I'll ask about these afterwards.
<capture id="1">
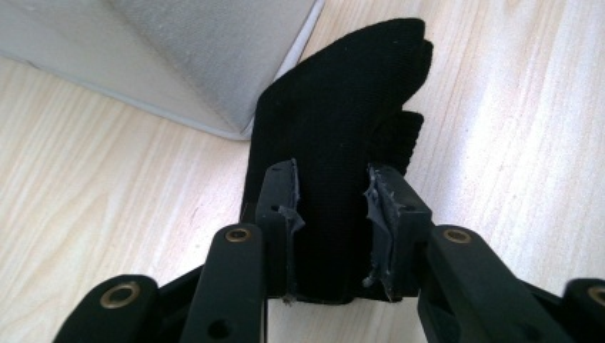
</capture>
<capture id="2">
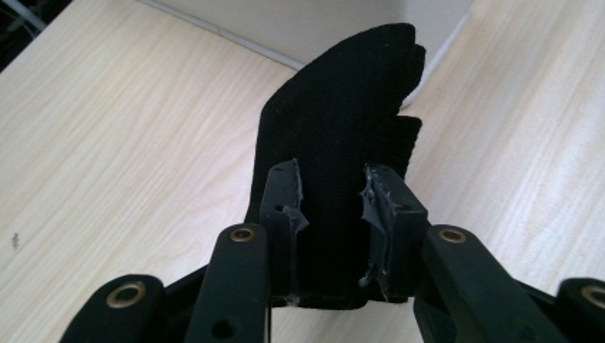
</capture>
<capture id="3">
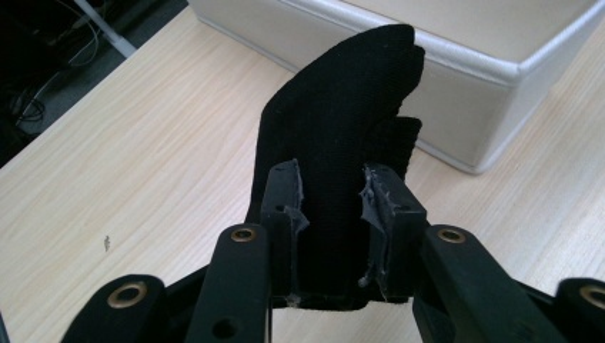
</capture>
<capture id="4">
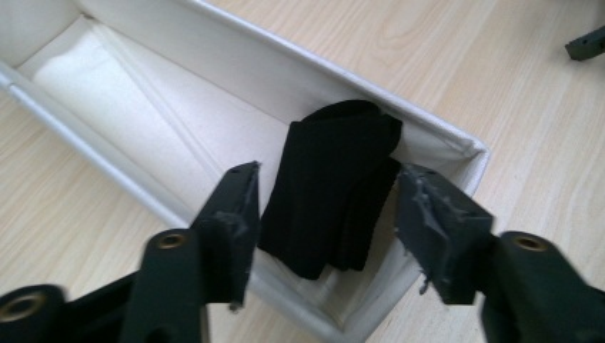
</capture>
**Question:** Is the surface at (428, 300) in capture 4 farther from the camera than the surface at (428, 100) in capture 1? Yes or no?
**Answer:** yes

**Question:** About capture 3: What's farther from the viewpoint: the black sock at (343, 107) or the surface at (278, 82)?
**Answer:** the surface at (278, 82)

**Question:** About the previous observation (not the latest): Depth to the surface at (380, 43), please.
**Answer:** approx. 4.0 inches

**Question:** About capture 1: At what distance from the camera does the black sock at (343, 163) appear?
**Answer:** approx. 3.8 inches

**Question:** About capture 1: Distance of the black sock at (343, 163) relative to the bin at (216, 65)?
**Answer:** approx. 2.4 inches

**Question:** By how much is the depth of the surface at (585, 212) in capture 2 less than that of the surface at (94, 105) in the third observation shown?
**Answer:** 9.2 inches

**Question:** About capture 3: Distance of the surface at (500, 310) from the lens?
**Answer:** approx. 2.0 inches

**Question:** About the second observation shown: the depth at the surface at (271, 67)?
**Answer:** approx. 10.2 inches

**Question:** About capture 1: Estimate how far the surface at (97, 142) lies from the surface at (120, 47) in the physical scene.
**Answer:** approx. 4.3 inches

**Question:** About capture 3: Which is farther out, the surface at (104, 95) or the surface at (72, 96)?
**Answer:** the surface at (72, 96)

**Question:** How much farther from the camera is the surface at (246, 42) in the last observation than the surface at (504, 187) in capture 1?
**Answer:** 2.2 inches

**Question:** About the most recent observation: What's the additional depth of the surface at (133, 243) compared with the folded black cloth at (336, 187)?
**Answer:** approx. 2.6 inches

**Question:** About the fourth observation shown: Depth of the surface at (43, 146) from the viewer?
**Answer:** approx. 11.2 inches

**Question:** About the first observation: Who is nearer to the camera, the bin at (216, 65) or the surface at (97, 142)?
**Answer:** the bin at (216, 65)

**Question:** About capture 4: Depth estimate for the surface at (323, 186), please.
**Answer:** approx. 6.8 inches

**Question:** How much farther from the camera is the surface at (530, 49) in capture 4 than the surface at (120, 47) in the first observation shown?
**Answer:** 6.4 inches

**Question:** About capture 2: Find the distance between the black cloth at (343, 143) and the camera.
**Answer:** approx. 3.9 inches

